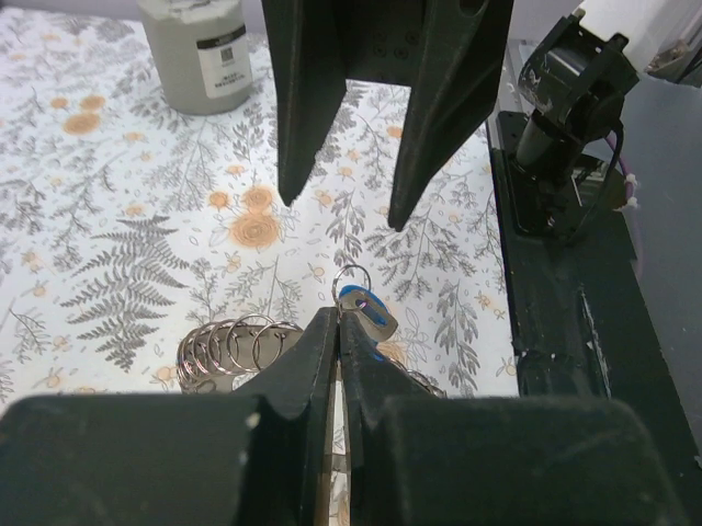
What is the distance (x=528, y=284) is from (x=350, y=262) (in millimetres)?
162

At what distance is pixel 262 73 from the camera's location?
1.862 feet

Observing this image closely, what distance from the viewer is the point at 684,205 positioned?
45.8 cm

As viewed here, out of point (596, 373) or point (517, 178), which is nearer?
point (596, 373)

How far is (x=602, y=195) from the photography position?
432 millimetres

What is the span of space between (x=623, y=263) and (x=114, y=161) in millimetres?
525

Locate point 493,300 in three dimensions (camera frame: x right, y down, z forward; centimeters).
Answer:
(13.1, 2.9, 37.4)

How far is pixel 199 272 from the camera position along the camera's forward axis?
377mm

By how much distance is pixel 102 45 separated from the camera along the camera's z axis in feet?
1.939

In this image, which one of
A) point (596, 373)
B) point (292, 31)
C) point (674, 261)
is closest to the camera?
point (292, 31)

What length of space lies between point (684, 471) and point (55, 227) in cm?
55.0

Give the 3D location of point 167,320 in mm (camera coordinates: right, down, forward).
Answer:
(-142, 44, 349)

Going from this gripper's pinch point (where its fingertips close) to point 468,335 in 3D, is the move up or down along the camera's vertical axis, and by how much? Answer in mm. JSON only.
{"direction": "down", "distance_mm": 39}

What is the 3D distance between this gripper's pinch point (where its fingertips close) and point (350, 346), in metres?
0.044

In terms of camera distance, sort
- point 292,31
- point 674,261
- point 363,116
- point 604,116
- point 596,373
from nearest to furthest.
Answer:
point 292,31
point 596,373
point 604,116
point 674,261
point 363,116

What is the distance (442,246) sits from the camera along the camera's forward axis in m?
0.409

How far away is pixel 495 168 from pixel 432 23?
1.214ft

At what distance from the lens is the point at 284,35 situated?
0.159 m

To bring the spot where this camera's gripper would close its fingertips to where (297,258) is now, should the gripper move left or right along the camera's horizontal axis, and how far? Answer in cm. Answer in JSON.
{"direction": "left", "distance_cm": 3.9}

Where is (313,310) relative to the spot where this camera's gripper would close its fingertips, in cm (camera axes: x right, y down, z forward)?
(-2.3, 1.9, 21.2)

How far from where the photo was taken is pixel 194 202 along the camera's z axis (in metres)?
0.426

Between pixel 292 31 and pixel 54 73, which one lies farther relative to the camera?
pixel 54 73

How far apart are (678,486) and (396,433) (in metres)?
0.372

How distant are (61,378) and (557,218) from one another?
0.458 metres

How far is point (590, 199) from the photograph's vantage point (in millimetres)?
451

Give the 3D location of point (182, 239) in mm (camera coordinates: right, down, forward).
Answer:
(-148, -26, 399)

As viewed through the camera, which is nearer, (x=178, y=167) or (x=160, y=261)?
(x=160, y=261)
